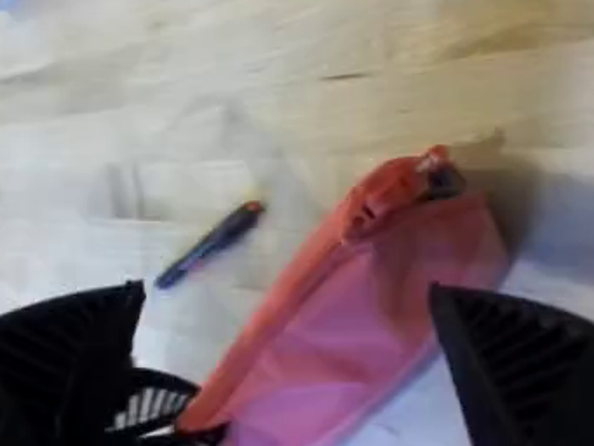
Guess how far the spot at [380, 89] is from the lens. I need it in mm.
Roughly 353 mm from the viewpoint.
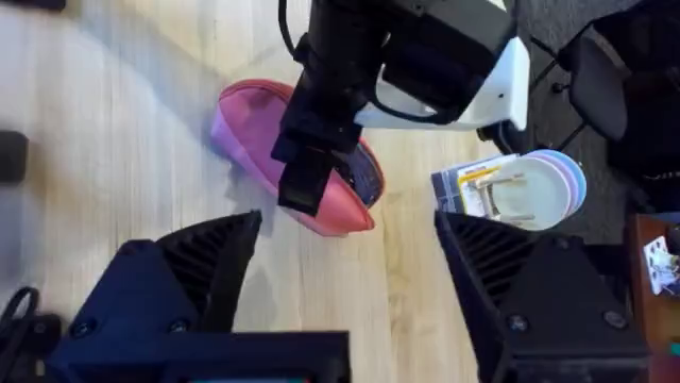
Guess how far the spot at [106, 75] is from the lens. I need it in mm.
Roughly 411 mm from the viewpoint.
